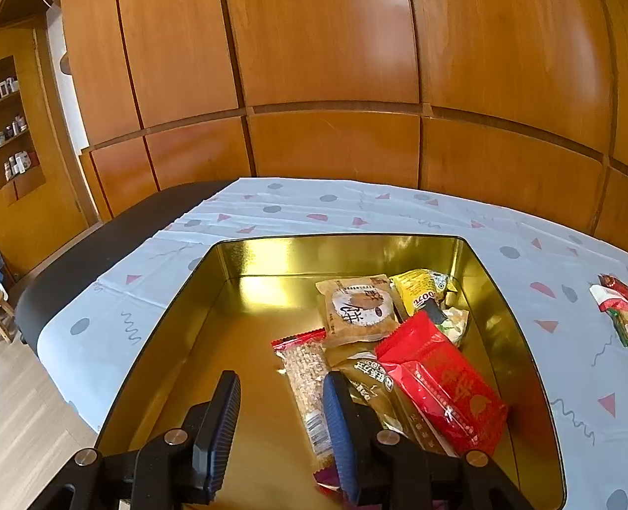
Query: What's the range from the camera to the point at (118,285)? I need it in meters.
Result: approximately 0.360 m
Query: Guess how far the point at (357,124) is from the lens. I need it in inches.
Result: approximately 22.0 in
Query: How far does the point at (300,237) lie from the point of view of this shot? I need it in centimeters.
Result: approximately 32.3 cm
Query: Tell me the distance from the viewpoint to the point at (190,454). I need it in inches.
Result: approximately 2.4 in
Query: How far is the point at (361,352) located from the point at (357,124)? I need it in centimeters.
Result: approximately 46.6 cm
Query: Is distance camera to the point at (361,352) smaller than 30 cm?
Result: yes
